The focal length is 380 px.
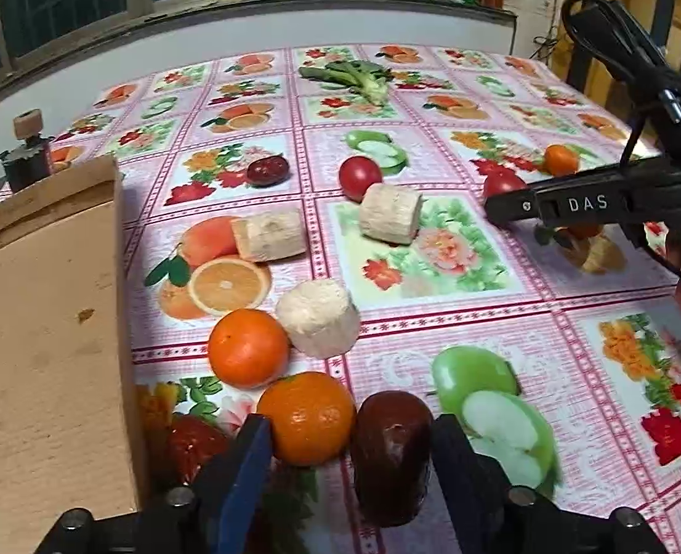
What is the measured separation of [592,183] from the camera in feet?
0.430

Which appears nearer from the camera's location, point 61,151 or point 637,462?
point 637,462

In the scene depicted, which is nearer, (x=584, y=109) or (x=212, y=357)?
(x=212, y=357)

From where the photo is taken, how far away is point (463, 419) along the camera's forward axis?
142 mm

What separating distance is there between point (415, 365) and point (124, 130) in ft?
1.512

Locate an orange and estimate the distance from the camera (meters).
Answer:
[307, 417], 0.117 meters

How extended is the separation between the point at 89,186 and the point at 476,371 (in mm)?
311

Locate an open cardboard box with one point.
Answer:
[19,377]

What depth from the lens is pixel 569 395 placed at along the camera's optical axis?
14.7cm

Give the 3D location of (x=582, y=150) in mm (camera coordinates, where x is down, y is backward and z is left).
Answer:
(-154, -353, -273)

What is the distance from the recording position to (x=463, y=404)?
147 mm

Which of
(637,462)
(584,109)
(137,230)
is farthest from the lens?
(584,109)

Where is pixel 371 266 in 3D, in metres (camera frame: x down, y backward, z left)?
(-0.006, -0.208, -0.017)

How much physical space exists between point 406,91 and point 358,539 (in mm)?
486

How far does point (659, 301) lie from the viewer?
0.191m

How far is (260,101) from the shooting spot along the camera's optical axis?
1.383ft

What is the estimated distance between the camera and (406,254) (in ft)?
0.708

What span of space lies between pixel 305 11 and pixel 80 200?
3.917ft

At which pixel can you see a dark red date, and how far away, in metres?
(392, 457), 0.105 metres

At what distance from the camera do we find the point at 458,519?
0.077m
